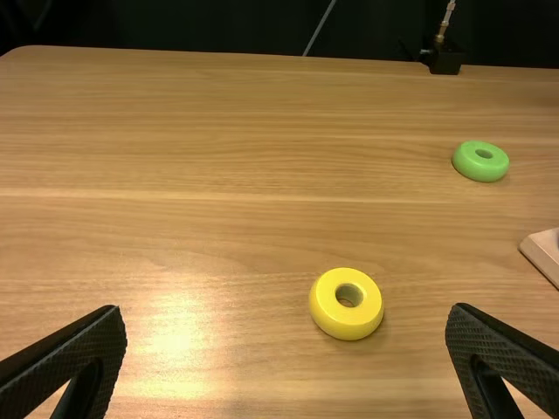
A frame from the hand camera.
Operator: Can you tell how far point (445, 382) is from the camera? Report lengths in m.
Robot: ~0.201m
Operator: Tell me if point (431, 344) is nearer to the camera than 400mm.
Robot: yes
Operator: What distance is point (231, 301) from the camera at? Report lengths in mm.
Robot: ~233mm
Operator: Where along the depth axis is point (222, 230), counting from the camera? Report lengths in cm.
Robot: ~28.0cm
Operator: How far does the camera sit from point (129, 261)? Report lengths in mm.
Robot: ~253mm
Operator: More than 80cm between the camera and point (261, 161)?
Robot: no
